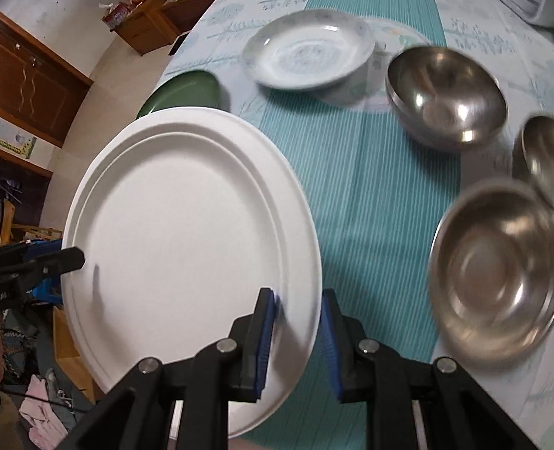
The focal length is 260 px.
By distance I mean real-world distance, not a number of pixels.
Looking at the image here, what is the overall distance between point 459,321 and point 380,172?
0.517ft

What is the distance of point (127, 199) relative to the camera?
0.573 feet

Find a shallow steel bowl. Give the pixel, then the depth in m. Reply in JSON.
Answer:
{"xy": [499, 272], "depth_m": 0.176}

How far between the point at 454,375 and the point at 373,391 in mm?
27

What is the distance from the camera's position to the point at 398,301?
8.13 inches

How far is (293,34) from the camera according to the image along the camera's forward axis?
0.308 meters

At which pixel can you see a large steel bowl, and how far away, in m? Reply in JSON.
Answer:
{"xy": [446, 96], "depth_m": 0.194}

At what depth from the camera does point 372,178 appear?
238 mm

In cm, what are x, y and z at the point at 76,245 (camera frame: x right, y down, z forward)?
(-17.6, 1.7, 17.6)

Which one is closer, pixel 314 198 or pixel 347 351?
pixel 347 351

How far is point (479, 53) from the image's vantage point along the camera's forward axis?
218mm

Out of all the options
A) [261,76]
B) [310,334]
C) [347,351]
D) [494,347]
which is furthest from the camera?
[261,76]

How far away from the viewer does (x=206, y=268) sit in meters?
0.149

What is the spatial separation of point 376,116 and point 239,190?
19.1 cm

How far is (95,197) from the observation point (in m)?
0.178

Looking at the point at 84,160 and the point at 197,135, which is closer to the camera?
the point at 197,135

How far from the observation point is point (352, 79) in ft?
0.881

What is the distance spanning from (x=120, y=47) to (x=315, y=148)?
3540mm

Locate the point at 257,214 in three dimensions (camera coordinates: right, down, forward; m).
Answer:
(-0.010, -0.006, 0.141)

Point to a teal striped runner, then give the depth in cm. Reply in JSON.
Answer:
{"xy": [380, 191], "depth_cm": 23.3}
